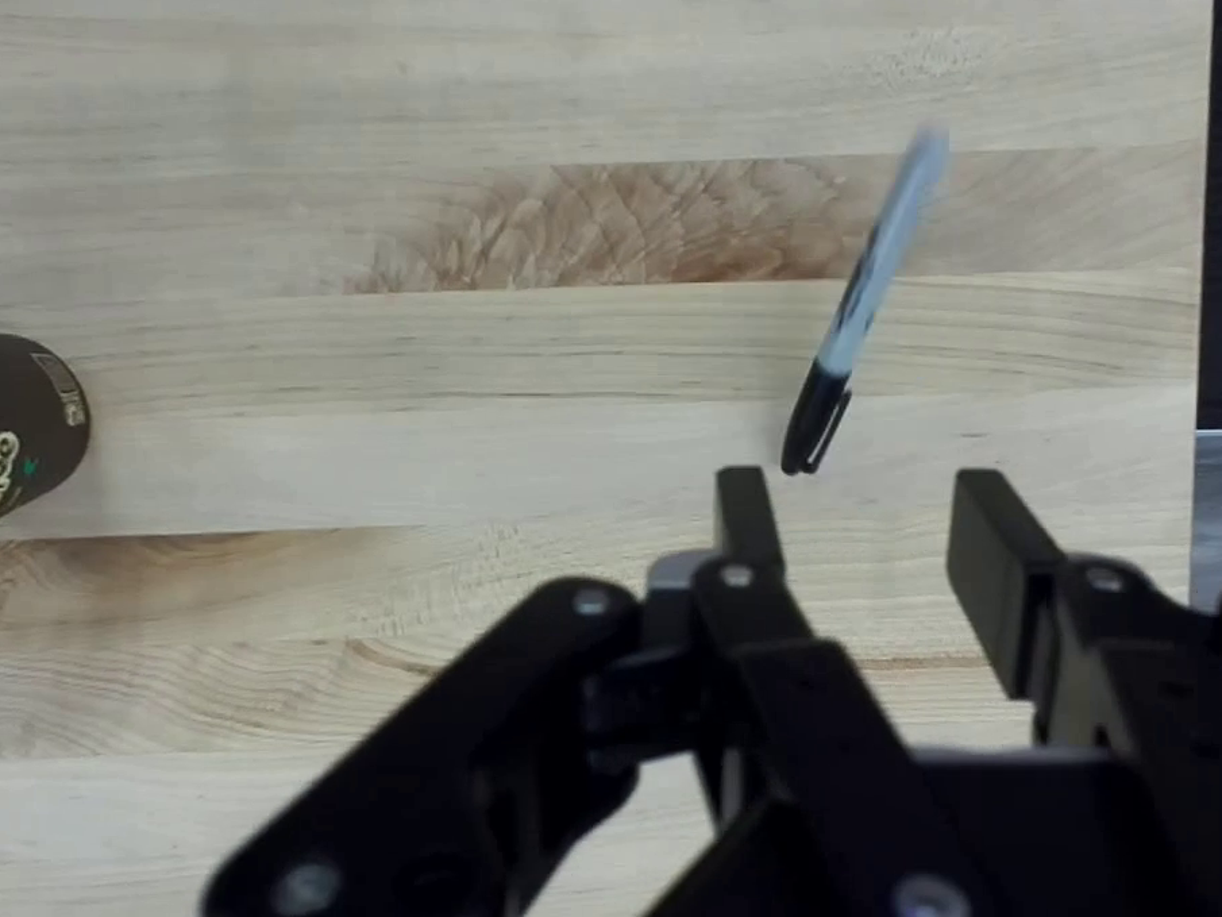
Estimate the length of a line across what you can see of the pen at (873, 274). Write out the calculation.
Real size ≈ 13.0 cm
Opposite edges: (792, 474), (933, 129)
Size in pixels = √((933 − 792)² + (474 − 129)²) = 373 px
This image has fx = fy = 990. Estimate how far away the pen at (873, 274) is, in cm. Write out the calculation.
Depth = focal length × real size / size in pixels = 990 × 13.0 / 373 = 34.5 cm
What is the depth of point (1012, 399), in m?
0.358
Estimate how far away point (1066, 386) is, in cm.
35.8
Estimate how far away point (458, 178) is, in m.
0.345
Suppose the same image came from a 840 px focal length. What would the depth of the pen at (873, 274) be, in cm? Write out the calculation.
Depth = focal length × real size / size in pixels = 840 × 13.0 / 373 = 29.3 cm
